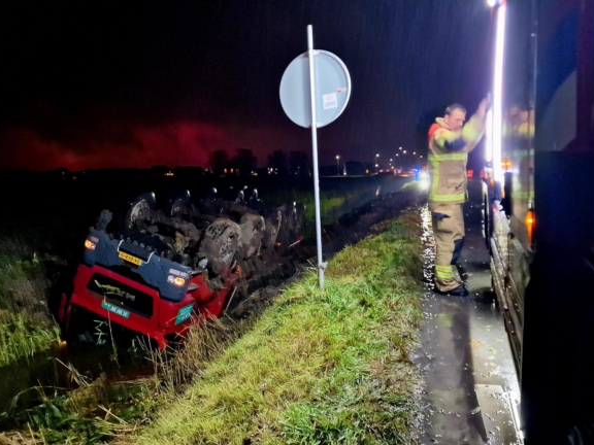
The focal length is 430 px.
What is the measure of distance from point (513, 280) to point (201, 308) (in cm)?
376

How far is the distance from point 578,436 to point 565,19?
183cm

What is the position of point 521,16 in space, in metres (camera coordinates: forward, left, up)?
(2.32, -1.20, 1.10)

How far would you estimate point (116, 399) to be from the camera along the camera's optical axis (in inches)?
167

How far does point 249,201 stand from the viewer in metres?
8.55

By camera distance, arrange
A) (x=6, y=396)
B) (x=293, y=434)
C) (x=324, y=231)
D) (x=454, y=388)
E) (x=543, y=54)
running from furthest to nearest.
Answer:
(x=324, y=231)
(x=6, y=396)
(x=454, y=388)
(x=293, y=434)
(x=543, y=54)

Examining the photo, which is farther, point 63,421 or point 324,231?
point 324,231

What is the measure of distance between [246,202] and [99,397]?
471cm

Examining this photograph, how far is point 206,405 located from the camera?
3.10 metres

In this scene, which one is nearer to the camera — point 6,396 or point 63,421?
point 63,421

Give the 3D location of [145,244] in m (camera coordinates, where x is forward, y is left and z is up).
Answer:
(4.71, 1.66, -0.24)

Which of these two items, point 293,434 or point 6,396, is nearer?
point 293,434

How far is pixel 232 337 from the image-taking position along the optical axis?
4886mm

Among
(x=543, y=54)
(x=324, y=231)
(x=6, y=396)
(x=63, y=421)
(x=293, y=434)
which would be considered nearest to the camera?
(x=543, y=54)

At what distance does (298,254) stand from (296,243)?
2.33 feet

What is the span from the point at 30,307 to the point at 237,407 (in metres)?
4.94

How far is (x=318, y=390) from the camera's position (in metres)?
2.99

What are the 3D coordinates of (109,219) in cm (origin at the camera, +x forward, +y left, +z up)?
(504, 220, 3)

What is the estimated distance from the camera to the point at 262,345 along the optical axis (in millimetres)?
3906

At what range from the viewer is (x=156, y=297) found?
15.4 feet

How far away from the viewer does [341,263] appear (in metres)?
6.70

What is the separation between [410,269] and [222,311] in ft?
8.92

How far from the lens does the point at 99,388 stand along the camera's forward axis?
14.2 feet
